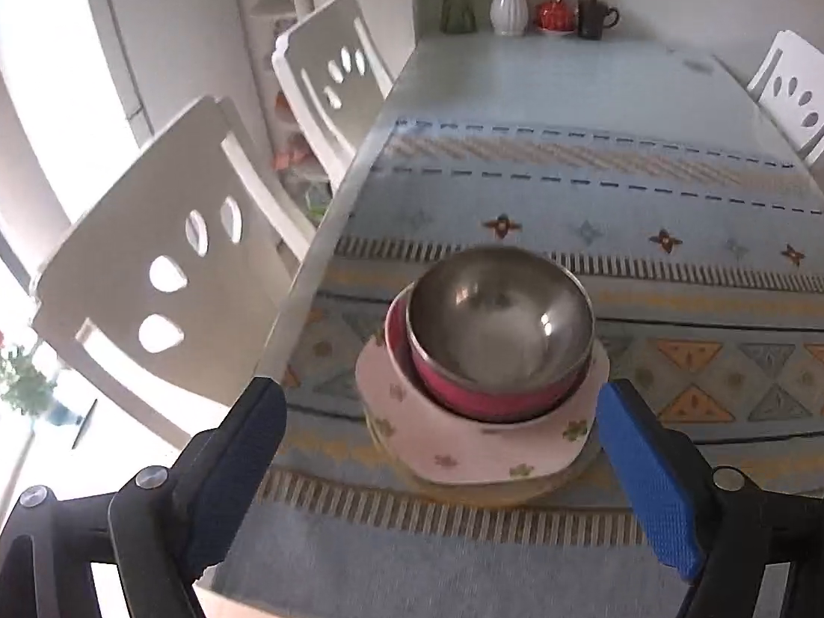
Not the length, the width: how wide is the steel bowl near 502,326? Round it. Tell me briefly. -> Width-wise, the steel bowl near 502,326 comes in at 11 cm.
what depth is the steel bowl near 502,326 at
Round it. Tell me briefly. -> The depth of the steel bowl near 502,326 is 31 cm.
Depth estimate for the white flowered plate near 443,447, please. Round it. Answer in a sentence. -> The white flowered plate near 443,447 lies at roughly 32 cm from the camera.
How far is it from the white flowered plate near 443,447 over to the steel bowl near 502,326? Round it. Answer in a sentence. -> Between the white flowered plate near 443,447 and the steel bowl near 502,326, the distance is 10 cm.
